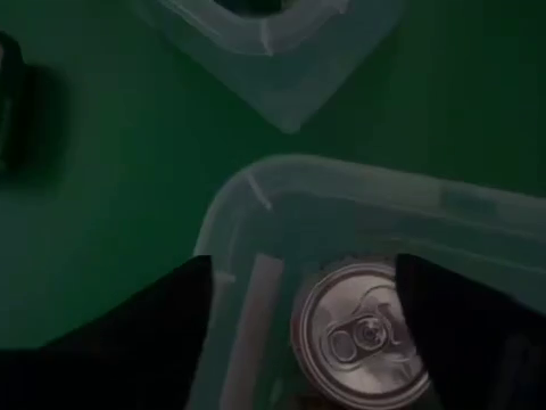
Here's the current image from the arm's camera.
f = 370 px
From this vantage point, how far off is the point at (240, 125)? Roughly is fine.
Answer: Maybe 31 cm.
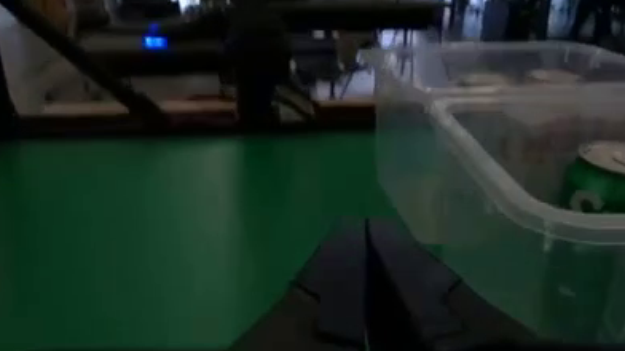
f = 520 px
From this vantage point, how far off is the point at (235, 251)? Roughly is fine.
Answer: Maybe 46 cm.
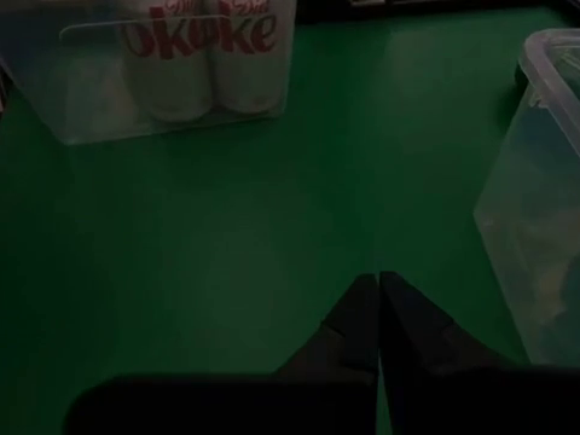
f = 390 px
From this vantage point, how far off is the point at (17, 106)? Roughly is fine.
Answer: Maybe 41 cm.
